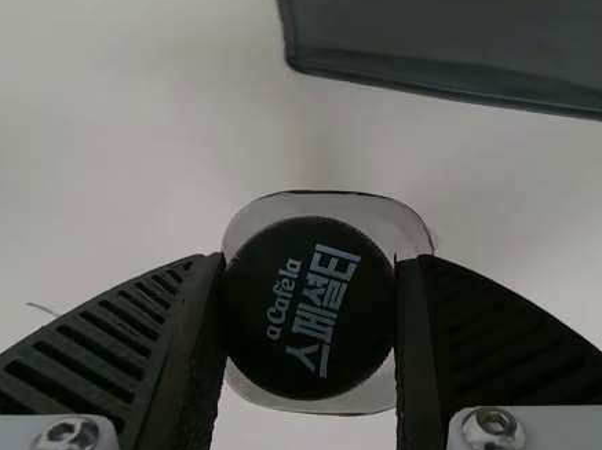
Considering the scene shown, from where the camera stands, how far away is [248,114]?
0.354 m

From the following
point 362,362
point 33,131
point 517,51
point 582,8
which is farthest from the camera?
point 33,131

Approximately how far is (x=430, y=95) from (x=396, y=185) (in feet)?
0.206

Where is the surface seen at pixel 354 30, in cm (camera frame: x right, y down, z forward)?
(3.0, -10.7, 29.9)

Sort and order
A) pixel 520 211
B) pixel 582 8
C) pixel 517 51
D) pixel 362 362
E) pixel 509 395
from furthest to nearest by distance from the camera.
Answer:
pixel 520 211 → pixel 517 51 → pixel 582 8 → pixel 362 362 → pixel 509 395

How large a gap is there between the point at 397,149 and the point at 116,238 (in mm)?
185

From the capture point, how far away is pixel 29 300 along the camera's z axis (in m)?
0.347

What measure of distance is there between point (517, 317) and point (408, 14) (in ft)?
0.708

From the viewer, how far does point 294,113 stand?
1.152ft

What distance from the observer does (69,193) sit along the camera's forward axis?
14.06 inches

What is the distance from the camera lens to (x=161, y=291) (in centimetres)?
10.8

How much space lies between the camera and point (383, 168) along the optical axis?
0.338 metres

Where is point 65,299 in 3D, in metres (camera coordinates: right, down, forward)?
(-0.144, 0.046, 0.344)

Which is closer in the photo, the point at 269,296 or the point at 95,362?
the point at 95,362

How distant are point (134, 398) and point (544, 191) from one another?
30.6 centimetres

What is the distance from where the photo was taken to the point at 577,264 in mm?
315

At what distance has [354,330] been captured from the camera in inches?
4.30

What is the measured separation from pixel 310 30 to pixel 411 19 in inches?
2.65

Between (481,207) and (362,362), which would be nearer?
(362,362)

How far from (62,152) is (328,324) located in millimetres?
306

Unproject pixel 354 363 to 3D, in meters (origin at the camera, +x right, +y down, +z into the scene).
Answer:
(0.011, 0.028, 0.109)

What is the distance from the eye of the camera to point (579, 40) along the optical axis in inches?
9.92

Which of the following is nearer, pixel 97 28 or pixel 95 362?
pixel 95 362
